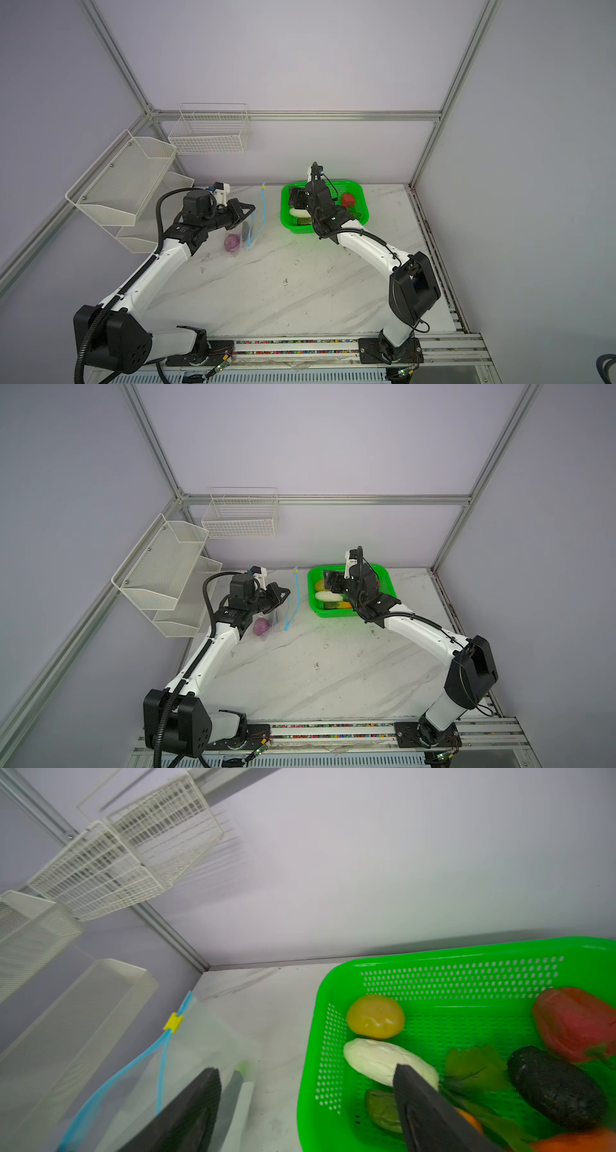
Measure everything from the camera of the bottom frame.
Prompt: Which way is the green basket at [433, 954] from the gripper, left or right?
[1] right
[2] left
Response: [1]

